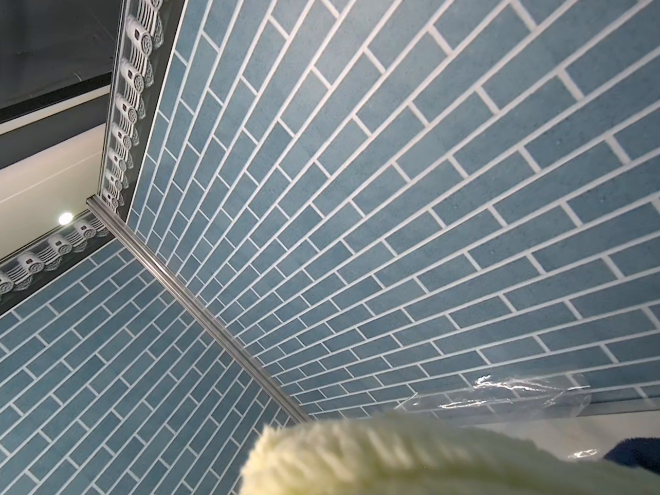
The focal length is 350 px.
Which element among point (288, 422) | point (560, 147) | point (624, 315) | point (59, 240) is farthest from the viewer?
point (288, 422)

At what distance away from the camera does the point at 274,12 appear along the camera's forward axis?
46.9cm

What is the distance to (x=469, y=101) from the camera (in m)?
0.448

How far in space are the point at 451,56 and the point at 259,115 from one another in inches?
10.75

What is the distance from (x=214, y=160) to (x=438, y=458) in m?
0.650

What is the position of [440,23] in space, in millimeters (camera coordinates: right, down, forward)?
(112, -221, 419)

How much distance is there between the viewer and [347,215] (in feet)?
1.951

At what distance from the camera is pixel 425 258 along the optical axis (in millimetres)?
581

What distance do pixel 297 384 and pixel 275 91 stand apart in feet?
2.363

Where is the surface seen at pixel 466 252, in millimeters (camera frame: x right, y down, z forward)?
(190, 10, 547)

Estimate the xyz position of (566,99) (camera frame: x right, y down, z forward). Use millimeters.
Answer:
(234, -138, 417)

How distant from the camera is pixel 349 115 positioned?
50.6cm

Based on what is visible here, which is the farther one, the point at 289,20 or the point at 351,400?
the point at 351,400

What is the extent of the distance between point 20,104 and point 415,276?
2.243m

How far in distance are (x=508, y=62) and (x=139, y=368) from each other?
0.904 metres

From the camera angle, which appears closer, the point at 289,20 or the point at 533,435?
the point at 289,20

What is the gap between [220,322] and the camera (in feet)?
3.138

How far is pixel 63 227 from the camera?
0.816m

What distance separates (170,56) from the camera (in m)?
0.557

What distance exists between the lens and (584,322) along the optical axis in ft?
1.751

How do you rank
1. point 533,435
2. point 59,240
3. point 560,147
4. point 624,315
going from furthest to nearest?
point 59,240 → point 533,435 → point 624,315 → point 560,147

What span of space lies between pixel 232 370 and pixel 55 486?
0.478m

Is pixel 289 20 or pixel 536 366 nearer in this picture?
pixel 289 20
